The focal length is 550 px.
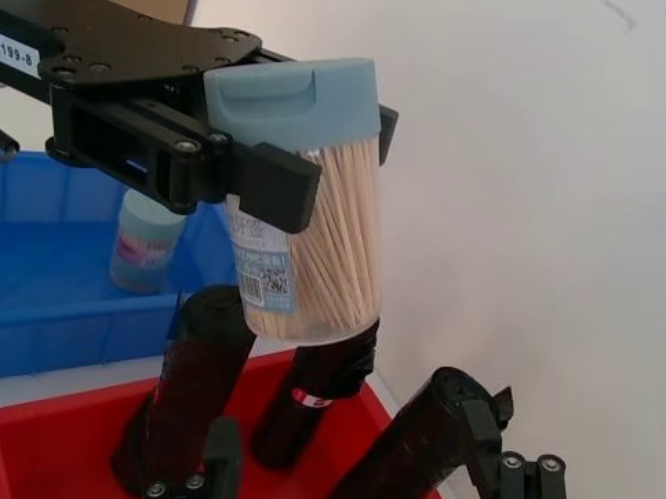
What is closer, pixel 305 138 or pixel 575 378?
pixel 305 138

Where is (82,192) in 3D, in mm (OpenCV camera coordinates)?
(-220, -50, 476)

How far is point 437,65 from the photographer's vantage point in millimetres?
444

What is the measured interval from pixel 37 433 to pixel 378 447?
192 mm

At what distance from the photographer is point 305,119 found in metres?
0.14

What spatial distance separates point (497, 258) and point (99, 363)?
0.998 ft

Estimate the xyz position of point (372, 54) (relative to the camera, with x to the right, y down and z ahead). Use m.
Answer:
(0.037, -0.180, 0.503)

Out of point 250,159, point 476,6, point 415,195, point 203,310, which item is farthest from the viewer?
point 415,195

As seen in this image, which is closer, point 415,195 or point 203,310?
point 203,310

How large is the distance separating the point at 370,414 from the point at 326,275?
0.25 m

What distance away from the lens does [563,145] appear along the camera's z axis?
0.36 metres

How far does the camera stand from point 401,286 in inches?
19.29

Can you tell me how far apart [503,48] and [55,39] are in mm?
326

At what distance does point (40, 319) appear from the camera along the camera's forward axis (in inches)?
13.07

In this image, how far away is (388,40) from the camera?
48.7 centimetres

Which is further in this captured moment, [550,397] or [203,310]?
[550,397]

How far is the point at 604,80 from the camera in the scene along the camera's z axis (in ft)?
1.11

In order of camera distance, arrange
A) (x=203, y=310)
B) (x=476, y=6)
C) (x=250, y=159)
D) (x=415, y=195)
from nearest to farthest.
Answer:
(x=250, y=159) < (x=203, y=310) < (x=476, y=6) < (x=415, y=195)

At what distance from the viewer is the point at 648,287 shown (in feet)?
1.06

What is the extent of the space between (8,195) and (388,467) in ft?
1.21

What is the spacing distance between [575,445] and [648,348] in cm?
8.9

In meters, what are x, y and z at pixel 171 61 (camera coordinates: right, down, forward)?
(-0.046, -0.053, 0.155)

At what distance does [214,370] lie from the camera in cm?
27.3
